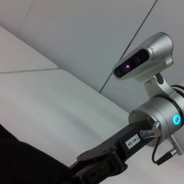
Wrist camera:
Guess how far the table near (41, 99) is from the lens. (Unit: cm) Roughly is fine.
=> approximately 56 cm
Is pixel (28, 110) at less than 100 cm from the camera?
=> yes
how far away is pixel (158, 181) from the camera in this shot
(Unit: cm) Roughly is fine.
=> approximately 51 cm
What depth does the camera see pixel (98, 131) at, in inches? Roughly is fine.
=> approximately 22 in
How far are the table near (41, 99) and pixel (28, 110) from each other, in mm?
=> approximately 83 mm
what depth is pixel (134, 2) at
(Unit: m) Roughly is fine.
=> approximately 0.78 m
